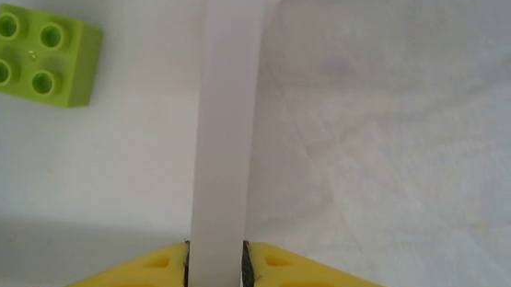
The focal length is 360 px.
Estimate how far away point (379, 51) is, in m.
0.138
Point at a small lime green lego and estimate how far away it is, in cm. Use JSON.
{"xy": [45, 52], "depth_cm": 12.9}
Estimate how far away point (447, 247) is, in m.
0.146
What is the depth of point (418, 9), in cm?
13.4
